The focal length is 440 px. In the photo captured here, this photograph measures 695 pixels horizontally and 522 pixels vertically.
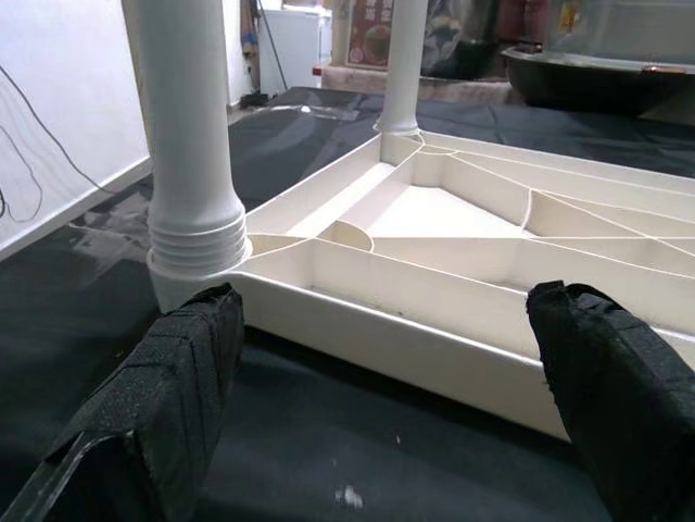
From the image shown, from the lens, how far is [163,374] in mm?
68

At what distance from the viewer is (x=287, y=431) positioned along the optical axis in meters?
0.173

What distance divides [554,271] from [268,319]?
0.538 feet

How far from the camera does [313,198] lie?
1.106 feet

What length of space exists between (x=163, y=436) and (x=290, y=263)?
0.168 m

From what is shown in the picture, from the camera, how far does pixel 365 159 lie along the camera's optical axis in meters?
0.422

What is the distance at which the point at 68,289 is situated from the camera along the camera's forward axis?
24.5 cm

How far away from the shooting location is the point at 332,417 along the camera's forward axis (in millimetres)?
180

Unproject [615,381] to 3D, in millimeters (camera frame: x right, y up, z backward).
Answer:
(44, -20, -72)

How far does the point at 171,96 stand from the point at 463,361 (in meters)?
0.158

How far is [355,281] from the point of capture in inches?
9.24

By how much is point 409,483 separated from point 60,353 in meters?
0.165

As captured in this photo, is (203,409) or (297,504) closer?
(203,409)

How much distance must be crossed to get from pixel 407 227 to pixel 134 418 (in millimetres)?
287

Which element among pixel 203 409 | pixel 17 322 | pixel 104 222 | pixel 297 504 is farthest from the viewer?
pixel 104 222

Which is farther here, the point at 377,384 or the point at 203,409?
the point at 377,384

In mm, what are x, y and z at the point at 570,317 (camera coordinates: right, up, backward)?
(43, -12, -85)

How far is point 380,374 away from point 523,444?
6.5 centimetres

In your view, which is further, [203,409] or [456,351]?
[456,351]

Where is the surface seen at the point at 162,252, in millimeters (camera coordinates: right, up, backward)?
(-85, 2, -200)

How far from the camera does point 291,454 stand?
165 mm

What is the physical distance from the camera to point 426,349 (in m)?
0.184

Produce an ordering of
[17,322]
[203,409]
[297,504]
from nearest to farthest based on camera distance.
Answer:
[203,409] → [297,504] → [17,322]
